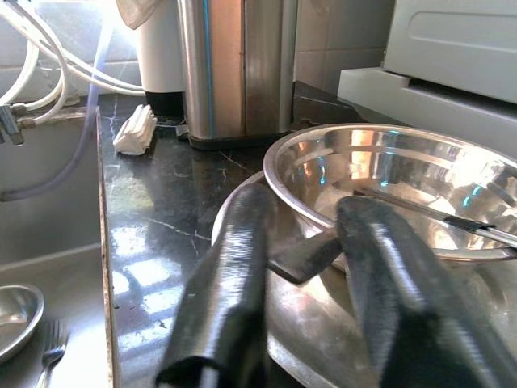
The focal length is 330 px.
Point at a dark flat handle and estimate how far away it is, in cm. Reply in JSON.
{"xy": [303, 255], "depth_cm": 9.2}
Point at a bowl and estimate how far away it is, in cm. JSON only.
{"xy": [388, 174], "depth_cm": 22.1}
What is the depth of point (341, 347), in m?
0.141
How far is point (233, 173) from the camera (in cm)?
28.9
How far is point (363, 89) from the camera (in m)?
0.535
